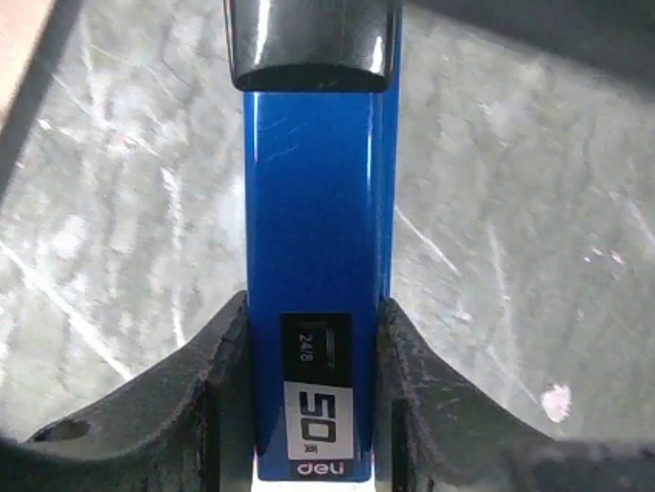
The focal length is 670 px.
The surface at x=427, y=33 is how far from the camera? Reply in plain English. The camera is 15.7 cm from the surface at x=427, y=33.
Range to the surface at x=554, y=269? Reply in plain English. About 17.5 cm.
Is the surface at x=110, y=375 or is the surface at x=435, y=411 the farther one from the camera? Reply in plain English. The surface at x=110, y=375 is further.
How much more remote from the camera is the surface at x=535, y=198 than the surface at x=325, y=204? Reply in plain English. Roughly 5.9 cm.
How far away does the surface at x=464, y=87 sit from the point where this was shot? Reply in plain English. 16.1 cm or so.
Estimate how far the surface at x=110, y=375 lies from the surface at x=325, y=204 in the physical scene. Reply in plain English. That's roughly 8.1 cm.
Any idea how far the surface at x=554, y=269 is from the surface at x=535, y=198? Reply in plain English. About 2.0 cm, straight-line.
